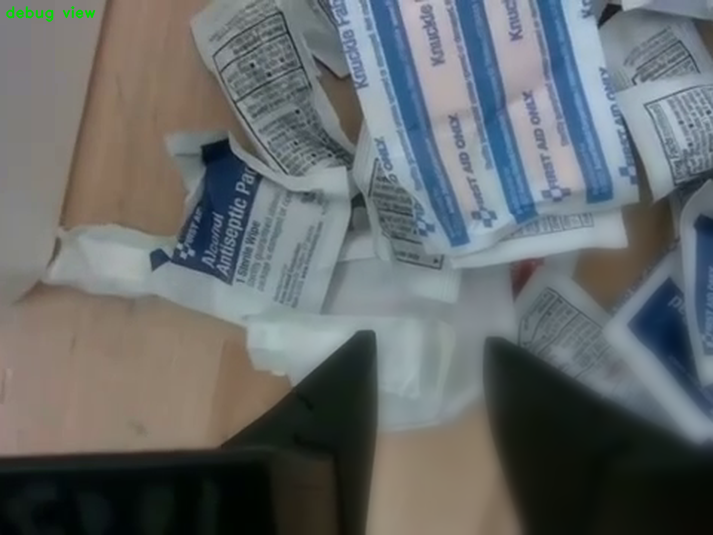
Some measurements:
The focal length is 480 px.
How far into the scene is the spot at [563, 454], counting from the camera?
~66 mm
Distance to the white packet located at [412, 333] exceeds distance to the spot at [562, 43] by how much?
~26 mm
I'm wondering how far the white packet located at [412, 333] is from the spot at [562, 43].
~77 mm
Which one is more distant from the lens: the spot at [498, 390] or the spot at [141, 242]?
the spot at [141, 242]
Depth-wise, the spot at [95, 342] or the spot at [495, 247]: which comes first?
the spot at [495, 247]
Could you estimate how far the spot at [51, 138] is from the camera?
~126 mm
